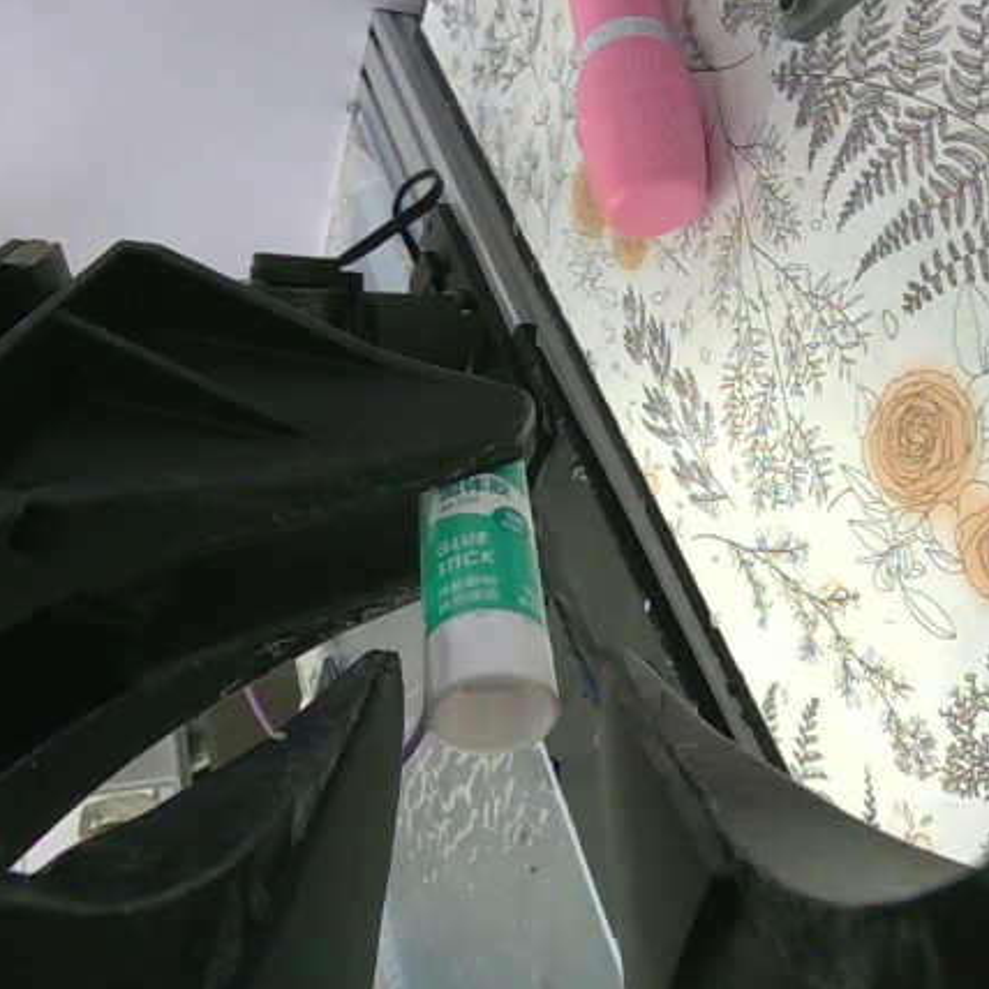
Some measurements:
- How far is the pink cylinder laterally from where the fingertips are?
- 1.9 inches to the right.
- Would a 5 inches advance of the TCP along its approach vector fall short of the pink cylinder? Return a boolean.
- True
